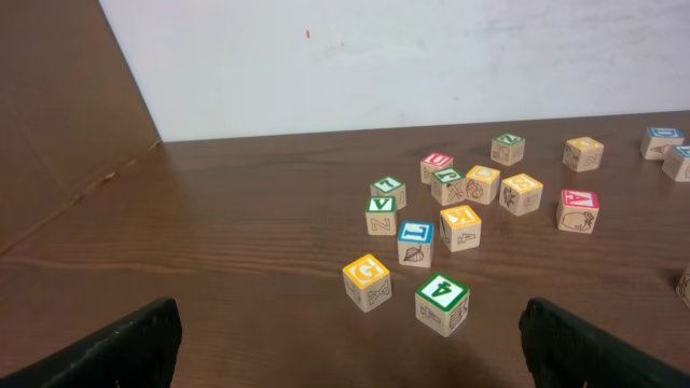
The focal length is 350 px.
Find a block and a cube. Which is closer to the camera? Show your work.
Block: at (442, 295), depth ≈ 26.0 cm
Cube: at (460, 221), depth ≈ 32.9 cm
Depths: 26.0 < 32.9
Answer: block
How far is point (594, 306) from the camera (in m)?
0.27
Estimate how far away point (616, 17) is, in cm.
47.5
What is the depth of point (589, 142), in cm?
41.7
